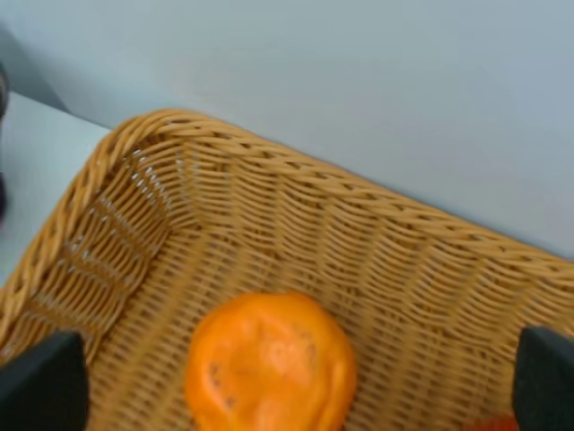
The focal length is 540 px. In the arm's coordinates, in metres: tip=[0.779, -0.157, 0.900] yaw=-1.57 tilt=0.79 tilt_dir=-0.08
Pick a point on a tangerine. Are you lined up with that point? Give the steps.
Tangerine: pixel (269, 363)
Going straight down, the gripper lands at: (279, 395)
Error right in the image ≈ -0.004 m
Error up in the image ≈ 0.012 m
Image right, in the arm's axes = (cos(yaw), sin(yaw)) = (cos(-1.57), sin(-1.57)) = (0.001, -1.000)
Image up, in the arm's axes = (-sin(yaw), cos(yaw)) = (1.000, 0.001)
Move = error right × image right + error up × image up = -0.004 × (0.001, -1.000) + 0.012 × (1.000, 0.001) = (0.012, 0.004) m
New position = tip + move = (0.779, -0.157) + (0.012, 0.004) = (0.791, -0.153) m
Distance to move = √(0.012² + 0.004²) = 0.013 m
Lined up (within 0.02 m)? 0.013 < 0.02, so yes
